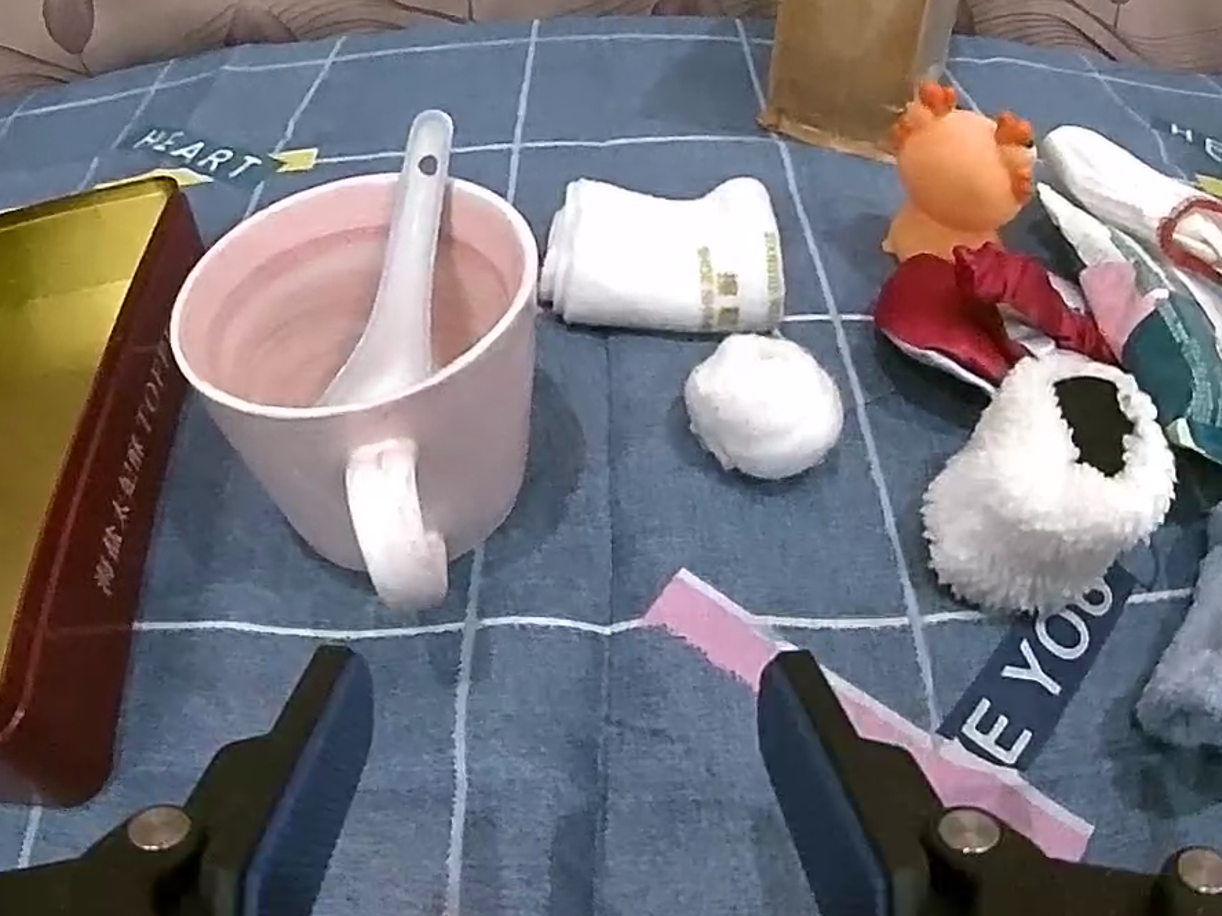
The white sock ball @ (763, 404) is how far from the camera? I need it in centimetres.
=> 23.4
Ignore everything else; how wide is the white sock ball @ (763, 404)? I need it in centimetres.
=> 4.5
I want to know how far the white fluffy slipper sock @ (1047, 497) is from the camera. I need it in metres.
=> 0.190
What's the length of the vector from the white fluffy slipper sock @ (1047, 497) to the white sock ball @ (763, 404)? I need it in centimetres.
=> 8.3
